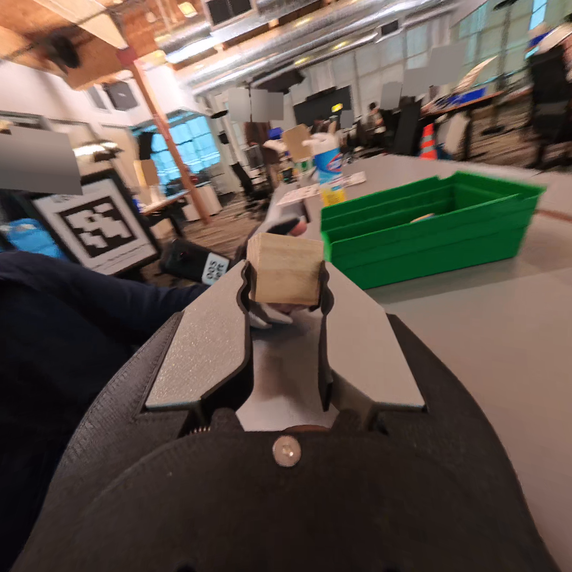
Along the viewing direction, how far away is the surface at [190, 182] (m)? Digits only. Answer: 4.58
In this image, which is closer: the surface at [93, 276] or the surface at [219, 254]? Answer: surface at [219, 254]
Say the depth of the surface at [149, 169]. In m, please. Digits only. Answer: 2.16
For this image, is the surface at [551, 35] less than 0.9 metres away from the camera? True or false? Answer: False.
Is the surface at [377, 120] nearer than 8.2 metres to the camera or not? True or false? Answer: True.
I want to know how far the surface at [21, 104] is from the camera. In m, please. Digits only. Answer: 3.26
